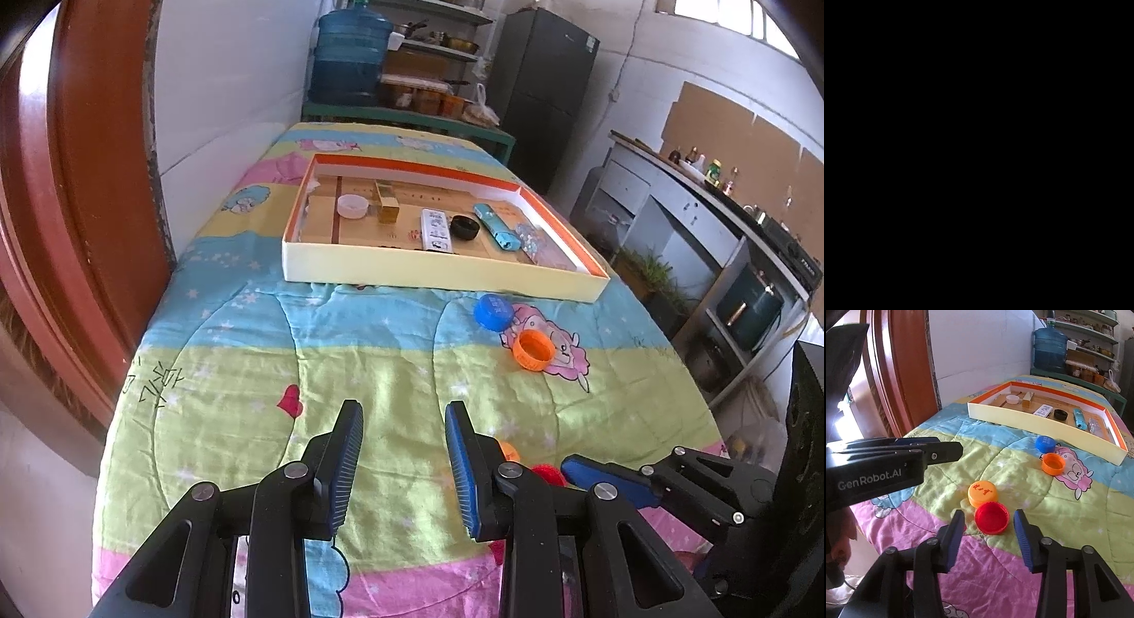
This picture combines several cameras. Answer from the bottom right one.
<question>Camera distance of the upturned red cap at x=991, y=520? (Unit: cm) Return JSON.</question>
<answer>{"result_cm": 12.5}</answer>
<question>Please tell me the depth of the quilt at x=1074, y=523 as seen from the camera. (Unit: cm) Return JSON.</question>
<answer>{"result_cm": 11.4}</answer>
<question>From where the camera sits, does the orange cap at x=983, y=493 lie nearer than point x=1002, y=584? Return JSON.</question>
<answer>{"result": false}</answer>
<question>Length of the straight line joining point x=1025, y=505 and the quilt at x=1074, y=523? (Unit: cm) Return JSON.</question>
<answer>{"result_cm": 5.6}</answer>
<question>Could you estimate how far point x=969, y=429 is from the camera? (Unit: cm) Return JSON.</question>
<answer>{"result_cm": 25.0}</answer>
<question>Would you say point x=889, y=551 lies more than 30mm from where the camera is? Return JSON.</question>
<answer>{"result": true}</answer>
